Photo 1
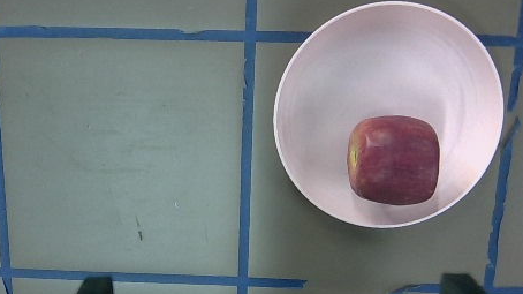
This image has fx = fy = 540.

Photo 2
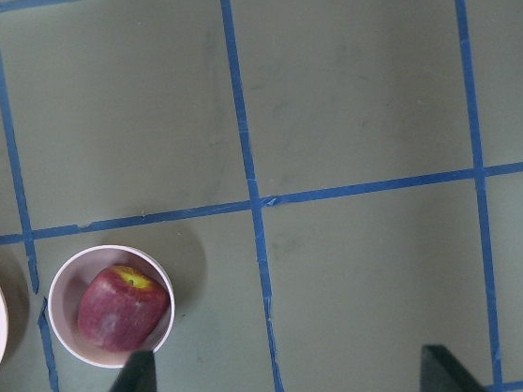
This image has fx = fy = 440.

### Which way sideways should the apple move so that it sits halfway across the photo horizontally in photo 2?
right

